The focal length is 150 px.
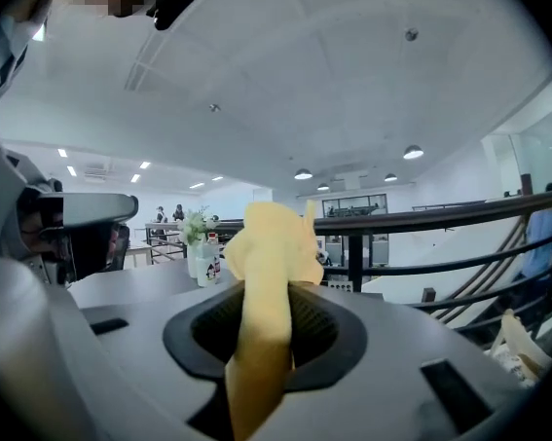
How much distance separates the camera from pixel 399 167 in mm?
4712

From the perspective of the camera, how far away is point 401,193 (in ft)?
16.77

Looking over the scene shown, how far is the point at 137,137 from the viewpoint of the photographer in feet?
5.80

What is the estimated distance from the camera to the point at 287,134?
378.8cm

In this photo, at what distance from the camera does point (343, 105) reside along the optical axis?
266.5 cm

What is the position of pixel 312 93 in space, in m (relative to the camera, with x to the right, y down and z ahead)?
(0.802, -2.628, 2.402)

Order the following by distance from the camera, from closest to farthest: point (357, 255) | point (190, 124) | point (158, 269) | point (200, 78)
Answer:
point (357, 255), point (158, 269), point (200, 78), point (190, 124)

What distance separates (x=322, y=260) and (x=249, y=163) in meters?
6.71

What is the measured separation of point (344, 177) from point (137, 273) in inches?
258.49

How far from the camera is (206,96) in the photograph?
2184 millimetres

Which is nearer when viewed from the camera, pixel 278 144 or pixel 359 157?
pixel 278 144

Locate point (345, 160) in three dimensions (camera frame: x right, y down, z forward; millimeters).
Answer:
(2774, -2344, 5254)

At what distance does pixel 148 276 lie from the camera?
595mm

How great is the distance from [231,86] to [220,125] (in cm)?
106.5

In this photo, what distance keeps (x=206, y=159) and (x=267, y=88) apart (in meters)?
2.04

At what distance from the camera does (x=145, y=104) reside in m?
1.62

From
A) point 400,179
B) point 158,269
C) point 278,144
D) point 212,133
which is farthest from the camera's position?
point 400,179

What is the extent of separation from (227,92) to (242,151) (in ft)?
5.44

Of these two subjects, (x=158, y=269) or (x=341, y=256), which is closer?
(x=158, y=269)

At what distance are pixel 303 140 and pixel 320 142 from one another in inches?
23.09

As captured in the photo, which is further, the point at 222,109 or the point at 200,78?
the point at 222,109

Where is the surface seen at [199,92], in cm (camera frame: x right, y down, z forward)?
(-149.7, -249.1, 203.5)

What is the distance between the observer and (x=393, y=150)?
4.26 meters
